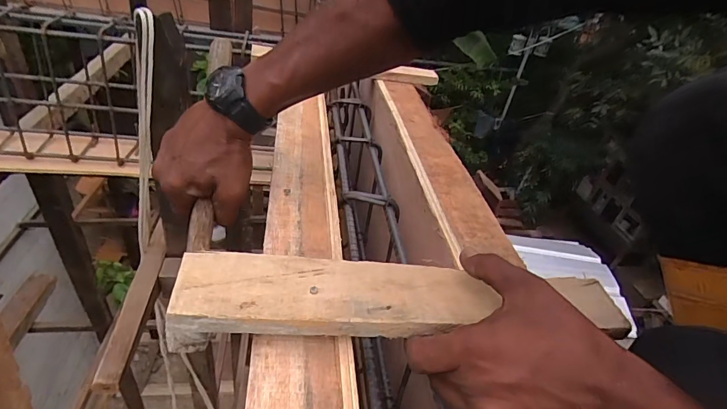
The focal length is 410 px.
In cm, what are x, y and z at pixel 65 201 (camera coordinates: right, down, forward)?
(-106.3, -1.2, 146.2)

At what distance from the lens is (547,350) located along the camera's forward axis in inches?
9.63

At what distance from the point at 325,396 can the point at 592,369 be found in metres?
0.160

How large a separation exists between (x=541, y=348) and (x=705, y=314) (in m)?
0.222

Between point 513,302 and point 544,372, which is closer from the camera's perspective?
point 544,372

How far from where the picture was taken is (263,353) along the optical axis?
274mm

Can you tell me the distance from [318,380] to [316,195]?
20.6 cm

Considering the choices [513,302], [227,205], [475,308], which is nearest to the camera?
[513,302]

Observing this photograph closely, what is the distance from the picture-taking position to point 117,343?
0.689 meters

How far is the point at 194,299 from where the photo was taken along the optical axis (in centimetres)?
26.2

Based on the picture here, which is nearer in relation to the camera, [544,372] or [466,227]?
[544,372]

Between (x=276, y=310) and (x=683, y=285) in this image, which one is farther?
(x=683, y=285)

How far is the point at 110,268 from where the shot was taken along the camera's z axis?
2426 millimetres

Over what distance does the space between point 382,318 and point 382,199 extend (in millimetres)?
239

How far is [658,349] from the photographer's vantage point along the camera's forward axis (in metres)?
0.276

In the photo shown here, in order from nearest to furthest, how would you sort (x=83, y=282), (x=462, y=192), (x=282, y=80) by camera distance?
(x=282, y=80), (x=462, y=192), (x=83, y=282)

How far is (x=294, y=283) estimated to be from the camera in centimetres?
28.8

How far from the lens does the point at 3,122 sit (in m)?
1.149

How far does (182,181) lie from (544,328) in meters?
0.313

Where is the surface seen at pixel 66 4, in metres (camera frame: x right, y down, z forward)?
(-1.447, -0.977, 2.003)

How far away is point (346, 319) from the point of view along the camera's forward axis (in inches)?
10.86

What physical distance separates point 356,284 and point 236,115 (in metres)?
0.181

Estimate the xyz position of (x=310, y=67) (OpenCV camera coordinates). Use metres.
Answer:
(-0.046, -0.117, 0.352)
